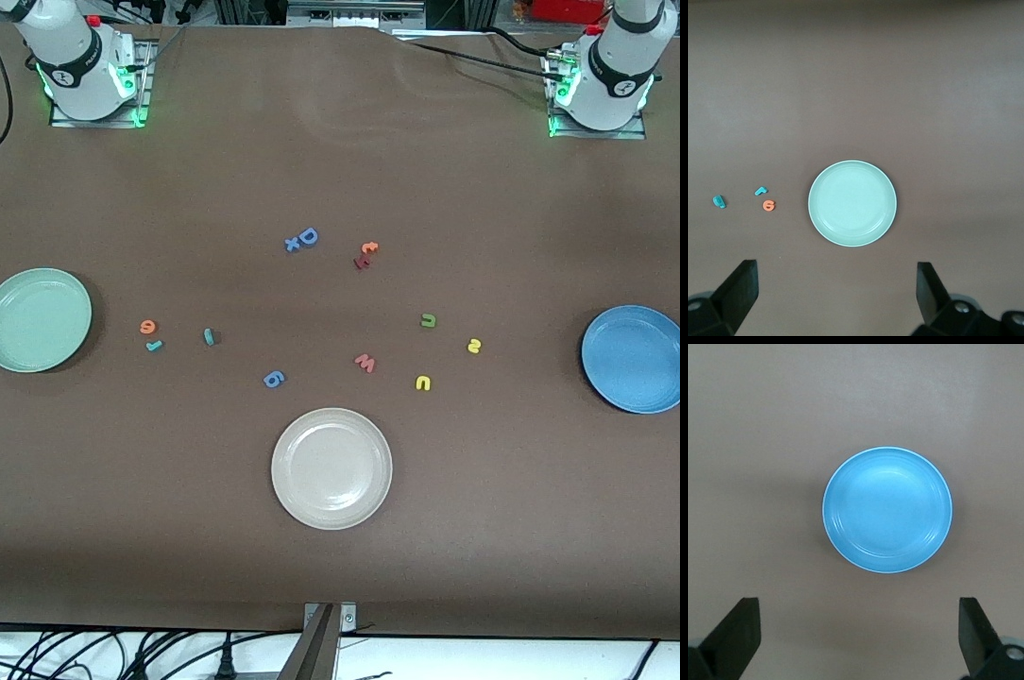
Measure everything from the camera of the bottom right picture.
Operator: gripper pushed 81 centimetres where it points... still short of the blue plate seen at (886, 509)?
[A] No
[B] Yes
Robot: A
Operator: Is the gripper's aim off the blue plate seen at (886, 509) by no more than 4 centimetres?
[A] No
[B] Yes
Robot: B
